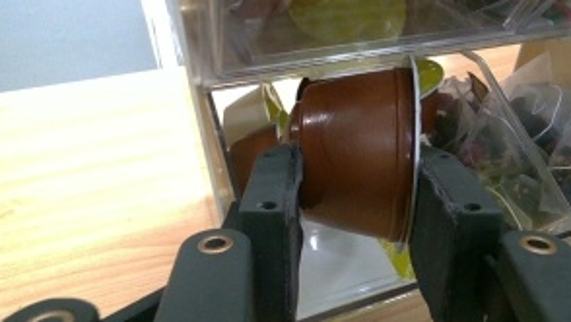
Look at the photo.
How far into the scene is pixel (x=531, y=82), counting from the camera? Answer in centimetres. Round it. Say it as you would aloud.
twenty-five centimetres
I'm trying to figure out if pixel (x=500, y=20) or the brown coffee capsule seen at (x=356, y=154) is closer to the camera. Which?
the brown coffee capsule seen at (x=356, y=154)
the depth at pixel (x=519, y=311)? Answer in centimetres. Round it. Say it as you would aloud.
six centimetres
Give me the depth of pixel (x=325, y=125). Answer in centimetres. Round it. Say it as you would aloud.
ten centimetres
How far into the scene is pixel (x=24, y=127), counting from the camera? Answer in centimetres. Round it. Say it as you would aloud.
thirty-nine centimetres
